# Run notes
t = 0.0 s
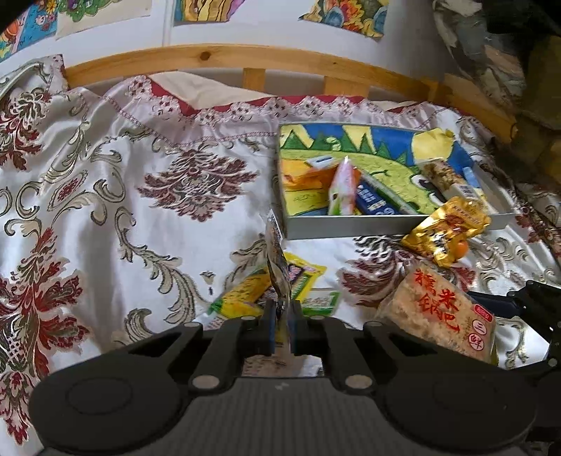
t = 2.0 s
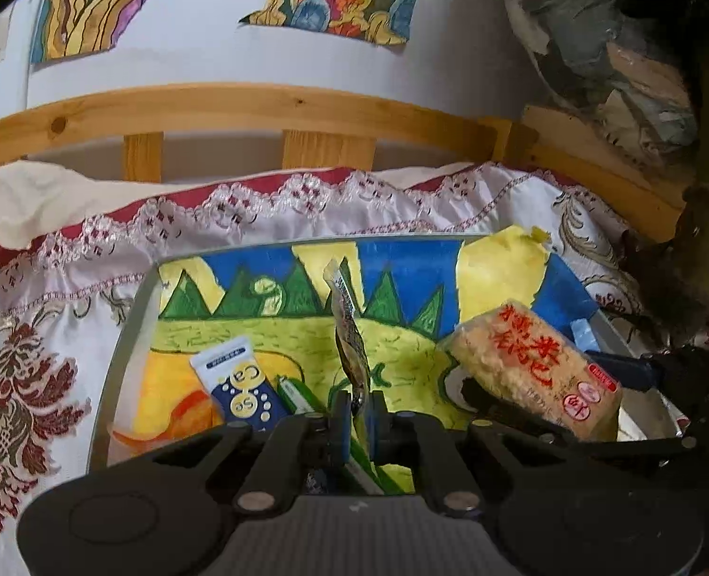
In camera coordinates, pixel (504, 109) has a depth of 52.2 cm.
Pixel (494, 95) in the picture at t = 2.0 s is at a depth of 50.3 cm.
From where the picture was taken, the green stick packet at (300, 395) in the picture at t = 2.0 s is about 18.8 cm away.
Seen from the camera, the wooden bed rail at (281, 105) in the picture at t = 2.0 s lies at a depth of 35.2 cm.
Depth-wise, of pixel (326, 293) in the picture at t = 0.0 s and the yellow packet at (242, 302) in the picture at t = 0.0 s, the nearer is the yellow packet at (242, 302) in the picture at t = 0.0 s.
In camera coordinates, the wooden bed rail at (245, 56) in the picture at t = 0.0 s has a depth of 43.0 cm.
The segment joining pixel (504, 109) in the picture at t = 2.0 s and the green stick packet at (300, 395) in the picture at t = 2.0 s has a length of 58.5 cm.
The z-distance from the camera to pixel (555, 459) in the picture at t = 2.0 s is 6.6 cm.
